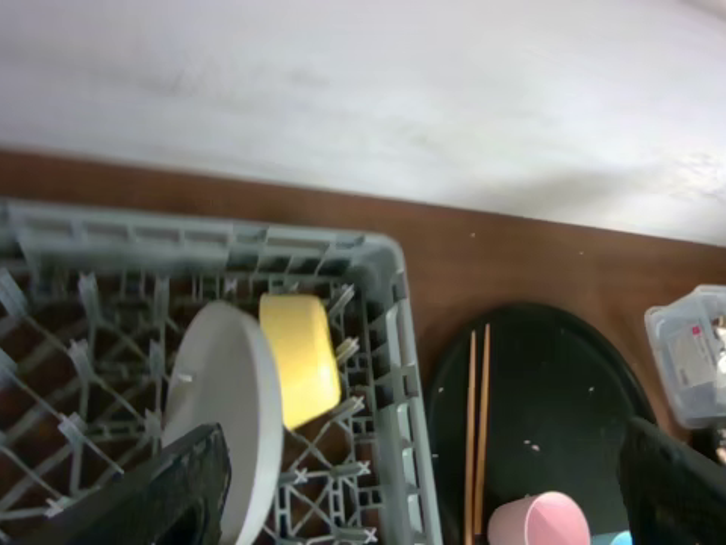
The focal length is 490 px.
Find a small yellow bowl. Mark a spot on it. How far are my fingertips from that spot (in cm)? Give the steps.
Where the fingertips would meet: at (422, 447), depth ≈ 9.5 cm
Small yellow bowl: at (294, 320), depth ≈ 39.4 cm
Ahead = object depth − fingertip depth = 39.4 − 9.5 = 29.9 cm
Right of the fingertips ≈ -10.6 cm
Down from the fingertips ≈ 0.4 cm
Distance = √(ahead² + right² + down²) = √(29.9² + (-10.6)² + 0.4²) = 31.7 cm
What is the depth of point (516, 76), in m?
0.49
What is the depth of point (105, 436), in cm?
40.1
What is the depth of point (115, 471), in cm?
39.3
